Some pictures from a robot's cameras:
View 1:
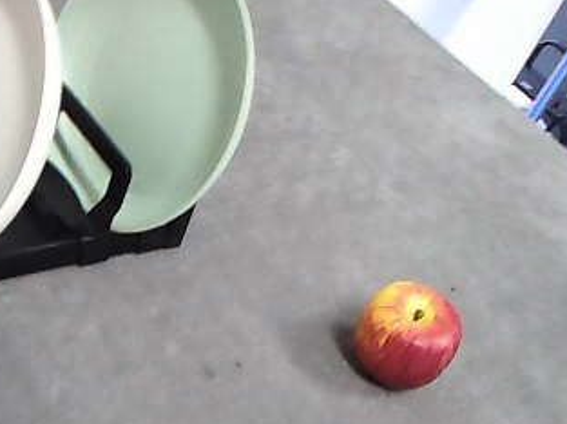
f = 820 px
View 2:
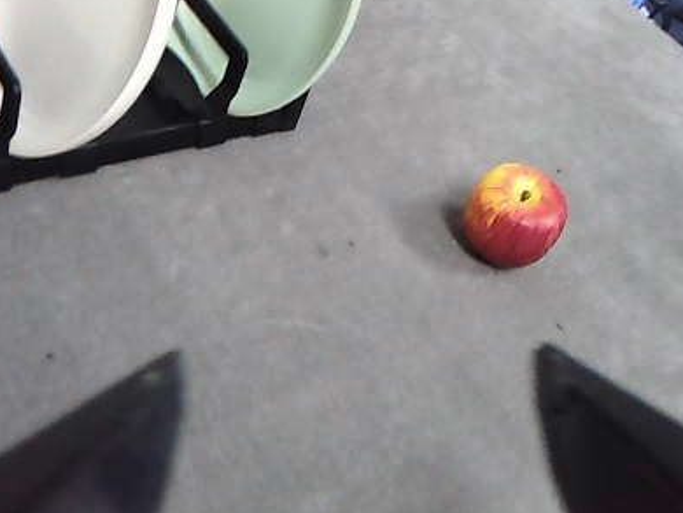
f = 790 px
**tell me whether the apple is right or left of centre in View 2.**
Right.

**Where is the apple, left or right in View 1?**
Right.

